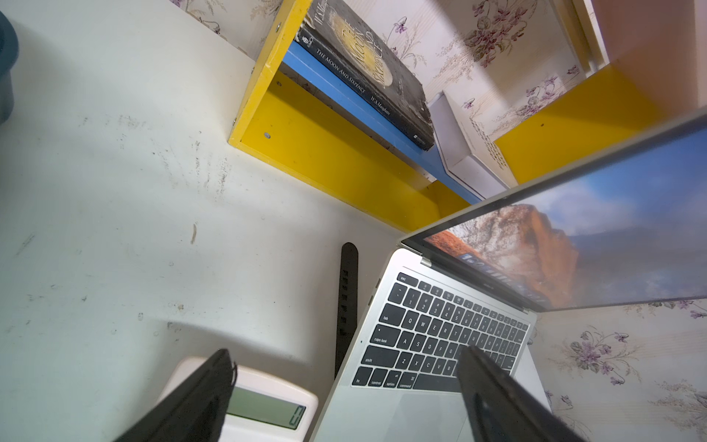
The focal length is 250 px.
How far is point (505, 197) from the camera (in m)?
0.162
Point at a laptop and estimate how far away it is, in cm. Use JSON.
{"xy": [593, 237], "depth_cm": 17.8}
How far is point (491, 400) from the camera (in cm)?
7.5
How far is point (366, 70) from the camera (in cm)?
29.8
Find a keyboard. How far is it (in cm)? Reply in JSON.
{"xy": [431, 321], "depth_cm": 24.1}
